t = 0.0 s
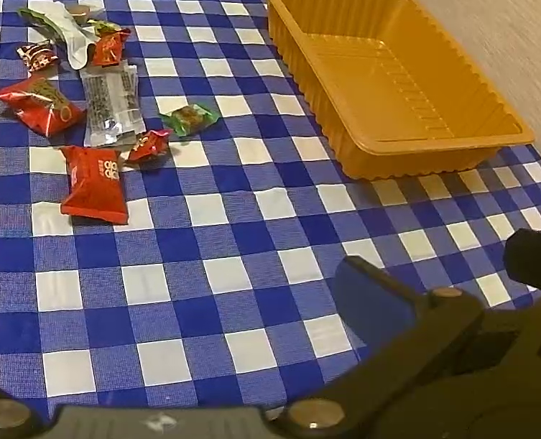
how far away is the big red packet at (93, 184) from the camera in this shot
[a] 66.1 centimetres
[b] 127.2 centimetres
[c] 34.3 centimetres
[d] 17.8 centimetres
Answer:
[c] 34.3 centimetres
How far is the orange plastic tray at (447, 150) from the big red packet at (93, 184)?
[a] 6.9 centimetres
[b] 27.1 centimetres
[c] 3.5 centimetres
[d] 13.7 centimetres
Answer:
[b] 27.1 centimetres
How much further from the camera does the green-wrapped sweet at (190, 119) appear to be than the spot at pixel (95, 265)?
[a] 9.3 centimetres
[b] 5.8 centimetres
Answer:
[a] 9.3 centimetres
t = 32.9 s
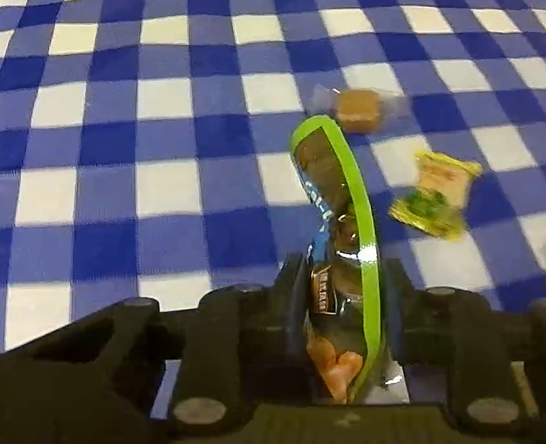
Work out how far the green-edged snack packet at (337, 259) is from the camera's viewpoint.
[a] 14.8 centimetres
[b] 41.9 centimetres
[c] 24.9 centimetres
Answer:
[a] 14.8 centimetres
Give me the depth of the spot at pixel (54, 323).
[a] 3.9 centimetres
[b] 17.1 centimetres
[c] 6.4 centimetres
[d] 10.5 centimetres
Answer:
[b] 17.1 centimetres
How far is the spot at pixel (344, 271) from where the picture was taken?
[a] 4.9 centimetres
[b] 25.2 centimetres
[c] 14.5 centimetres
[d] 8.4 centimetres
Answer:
[c] 14.5 centimetres
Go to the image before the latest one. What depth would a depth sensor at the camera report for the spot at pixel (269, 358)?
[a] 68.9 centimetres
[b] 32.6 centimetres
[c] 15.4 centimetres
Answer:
[b] 32.6 centimetres
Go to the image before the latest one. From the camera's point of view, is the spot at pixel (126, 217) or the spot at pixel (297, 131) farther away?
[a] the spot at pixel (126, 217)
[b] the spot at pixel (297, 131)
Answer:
[b] the spot at pixel (297, 131)
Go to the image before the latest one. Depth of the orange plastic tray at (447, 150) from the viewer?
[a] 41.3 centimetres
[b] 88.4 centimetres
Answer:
[a] 41.3 centimetres
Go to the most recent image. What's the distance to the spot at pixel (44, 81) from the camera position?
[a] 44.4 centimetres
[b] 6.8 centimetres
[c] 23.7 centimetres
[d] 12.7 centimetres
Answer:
[c] 23.7 centimetres
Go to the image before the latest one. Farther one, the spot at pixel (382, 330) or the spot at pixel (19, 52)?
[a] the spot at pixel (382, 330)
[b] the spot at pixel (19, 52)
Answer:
[b] the spot at pixel (19, 52)
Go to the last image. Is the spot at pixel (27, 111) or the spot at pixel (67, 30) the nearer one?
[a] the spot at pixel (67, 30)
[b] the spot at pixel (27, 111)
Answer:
[b] the spot at pixel (27, 111)
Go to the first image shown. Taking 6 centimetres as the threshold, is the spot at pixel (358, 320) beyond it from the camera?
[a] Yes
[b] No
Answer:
[a] Yes
